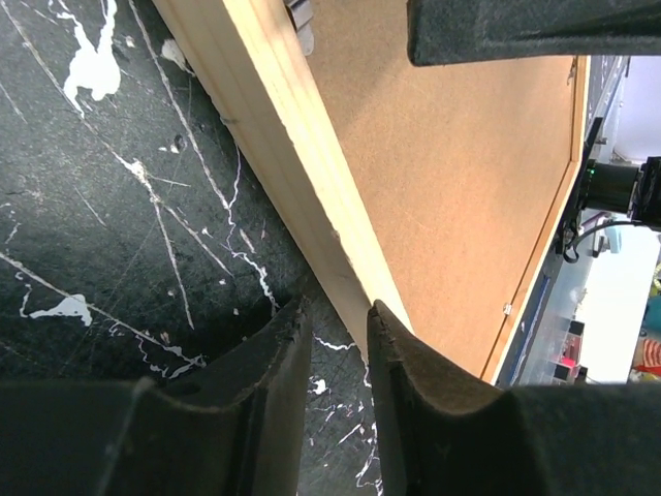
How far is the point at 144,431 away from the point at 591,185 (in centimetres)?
64.8

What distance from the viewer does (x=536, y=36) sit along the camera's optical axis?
80 mm

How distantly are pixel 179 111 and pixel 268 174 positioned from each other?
0.028m

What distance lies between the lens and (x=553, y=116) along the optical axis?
363 millimetres

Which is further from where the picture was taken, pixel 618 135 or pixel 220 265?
pixel 618 135

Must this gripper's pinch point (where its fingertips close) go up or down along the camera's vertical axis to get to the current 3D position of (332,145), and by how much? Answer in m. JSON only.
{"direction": "up", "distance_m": 0.045}

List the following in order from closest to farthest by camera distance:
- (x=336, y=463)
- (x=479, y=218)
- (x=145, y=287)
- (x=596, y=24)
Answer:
(x=596, y=24) < (x=145, y=287) < (x=336, y=463) < (x=479, y=218)

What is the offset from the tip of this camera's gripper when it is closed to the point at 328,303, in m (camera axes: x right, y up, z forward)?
(-0.002, -0.001, 0.016)

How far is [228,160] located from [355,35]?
59 millimetres

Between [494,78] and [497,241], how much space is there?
0.112 metres

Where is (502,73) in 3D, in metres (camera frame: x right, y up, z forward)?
(0.097, 0.098, 0.247)

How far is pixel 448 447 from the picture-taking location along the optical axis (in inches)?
1.88

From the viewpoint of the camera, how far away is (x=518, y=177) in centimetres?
31.8

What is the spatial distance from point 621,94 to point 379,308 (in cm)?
84.2

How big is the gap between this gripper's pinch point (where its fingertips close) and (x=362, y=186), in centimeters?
4.3

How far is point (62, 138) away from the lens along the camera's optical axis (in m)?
0.082

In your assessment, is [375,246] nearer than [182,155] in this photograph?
No

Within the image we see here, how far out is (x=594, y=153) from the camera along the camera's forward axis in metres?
0.610

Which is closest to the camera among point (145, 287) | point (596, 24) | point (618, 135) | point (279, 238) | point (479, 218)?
point (596, 24)

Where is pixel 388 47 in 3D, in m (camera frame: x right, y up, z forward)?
(0.020, 0.069, 0.152)

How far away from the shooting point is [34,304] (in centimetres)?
8.4

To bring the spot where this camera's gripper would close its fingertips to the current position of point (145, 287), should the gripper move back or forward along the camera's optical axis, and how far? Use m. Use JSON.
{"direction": "back", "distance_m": 0.047}

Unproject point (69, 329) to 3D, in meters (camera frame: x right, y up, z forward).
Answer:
(-0.052, -0.016, 0.090)

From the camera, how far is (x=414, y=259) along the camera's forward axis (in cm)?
20.4

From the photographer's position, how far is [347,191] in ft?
0.402

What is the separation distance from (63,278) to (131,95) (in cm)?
3.9

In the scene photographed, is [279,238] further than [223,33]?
Yes
